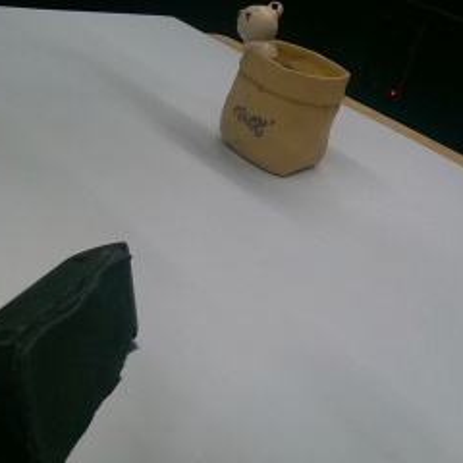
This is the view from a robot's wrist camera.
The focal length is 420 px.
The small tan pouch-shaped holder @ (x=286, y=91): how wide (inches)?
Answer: 3.0 in
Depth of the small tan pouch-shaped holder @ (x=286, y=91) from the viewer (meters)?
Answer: 0.274 m
